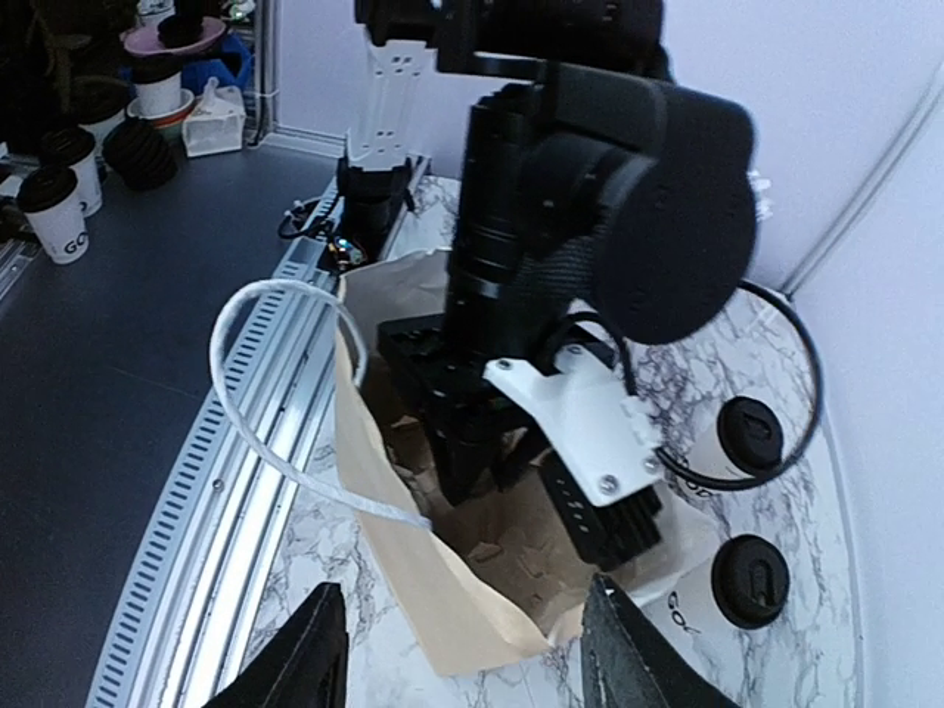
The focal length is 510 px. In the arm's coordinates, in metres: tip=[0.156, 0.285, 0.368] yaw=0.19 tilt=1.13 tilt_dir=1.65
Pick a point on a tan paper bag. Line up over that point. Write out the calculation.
Tan paper bag: at (516, 516)
Spot straight below the gripper: (369, 666)
Gap right in the image ~ 0.086 m
Gap up in the image ~ 0.098 m
Image right, in the arm's axes = (cos(yaw), sin(yaw)) = (cos(0.19), sin(0.19)) = (0.982, 0.189)
Image up, in the arm's axes = (-sin(yaw), cos(yaw)) = (-0.189, 0.982)
Move = gap right * image right + gap up * image up = 0.086 * (0.982, 0.189) + 0.098 * (-0.189, 0.982) = (0.066, 0.112) m
New position = tip + move = (0.156, 0.285) + (0.066, 0.112) = (0.222, 0.397) m
Distance to move = sqrt(0.066**2 + 0.112**2) = 0.130 m
Lined up to begin with (within 0.02 m)? 0.130 >= 0.02, so no
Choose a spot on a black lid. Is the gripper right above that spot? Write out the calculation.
Black lid: at (748, 571)
Spot straight below the gripper: (369, 666)
Gap right in the image ~ 0.305 m
Gap up in the image ~ 0.053 m
Image right, in the arm's axes = (cos(yaw), sin(yaw)) = (cos(0.19), sin(0.19)) = (0.982, 0.189)
Image up, in the arm's axes = (-sin(yaw), cos(yaw)) = (-0.189, 0.982)
Move = gap right * image right + gap up * image up = 0.305 * (0.982, 0.189) + 0.053 * (-0.189, 0.982) = (0.289, 0.110) m
New position = tip + move = (0.156, 0.285) + (0.289, 0.110) = (0.445, 0.395) m
Distance to move = sqrt(0.289**2 + 0.110**2) = 0.309 m
Lined up (within 0.02 m)? 0.309 >= 0.02, so no
